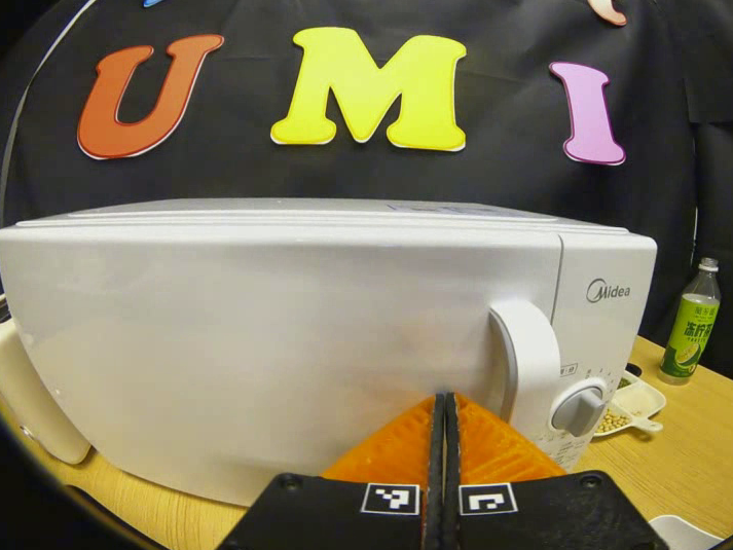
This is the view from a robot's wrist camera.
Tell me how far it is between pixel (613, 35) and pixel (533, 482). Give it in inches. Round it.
Somewhere around 38 in.
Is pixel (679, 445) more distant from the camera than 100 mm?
Yes.
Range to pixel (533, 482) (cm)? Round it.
Its depth is about 6 cm.
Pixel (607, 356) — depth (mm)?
Approximately 127 mm.
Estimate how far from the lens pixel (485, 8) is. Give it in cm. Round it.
I'd estimate 44 cm.
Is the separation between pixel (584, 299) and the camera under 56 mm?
No.
